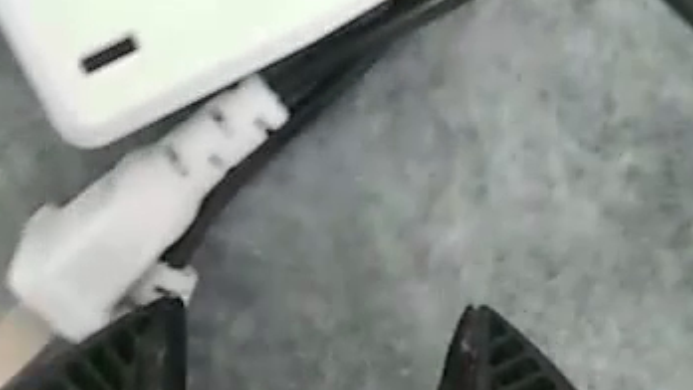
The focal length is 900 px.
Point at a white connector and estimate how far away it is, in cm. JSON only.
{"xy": [88, 255], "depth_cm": 11.5}
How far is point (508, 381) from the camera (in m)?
0.110
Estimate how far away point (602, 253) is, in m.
0.129
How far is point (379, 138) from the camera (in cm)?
12.6
